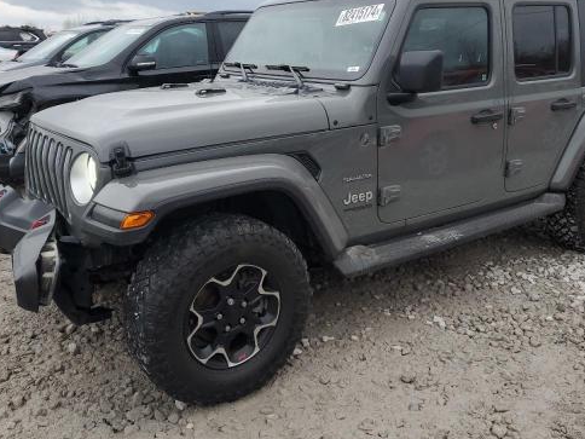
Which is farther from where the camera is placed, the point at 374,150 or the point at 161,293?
the point at 374,150

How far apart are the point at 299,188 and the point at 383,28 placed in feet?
3.49

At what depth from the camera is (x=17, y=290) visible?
259cm

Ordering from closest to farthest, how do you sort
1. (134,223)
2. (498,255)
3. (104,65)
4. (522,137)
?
(134,223) < (522,137) < (498,255) < (104,65)

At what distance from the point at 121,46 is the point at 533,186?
468 centimetres

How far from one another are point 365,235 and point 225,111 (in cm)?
106

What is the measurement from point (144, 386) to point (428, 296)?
6.31ft

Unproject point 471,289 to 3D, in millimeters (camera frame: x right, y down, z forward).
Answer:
(1242, 484, 4090)

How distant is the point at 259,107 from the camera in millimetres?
2922

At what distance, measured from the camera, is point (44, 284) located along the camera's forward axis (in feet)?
8.71

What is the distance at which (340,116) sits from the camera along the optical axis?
304 centimetres

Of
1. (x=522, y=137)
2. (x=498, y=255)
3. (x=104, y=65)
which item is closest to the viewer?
(x=522, y=137)

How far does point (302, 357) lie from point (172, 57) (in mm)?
4380

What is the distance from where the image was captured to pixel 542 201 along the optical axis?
424 cm

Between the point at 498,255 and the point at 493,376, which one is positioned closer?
the point at 493,376

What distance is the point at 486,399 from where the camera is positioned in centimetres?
296

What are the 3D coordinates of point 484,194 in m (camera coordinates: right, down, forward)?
(1.25, -0.17, 3.82)

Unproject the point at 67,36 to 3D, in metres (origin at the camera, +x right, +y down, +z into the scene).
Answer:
(-3.22, -2.61, 8.52)

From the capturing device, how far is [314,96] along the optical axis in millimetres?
3131

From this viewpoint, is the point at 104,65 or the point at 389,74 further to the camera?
the point at 104,65

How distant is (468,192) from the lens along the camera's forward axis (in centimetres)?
373

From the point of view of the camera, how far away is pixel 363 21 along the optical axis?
10.9ft

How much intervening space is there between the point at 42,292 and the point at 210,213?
2.66 ft
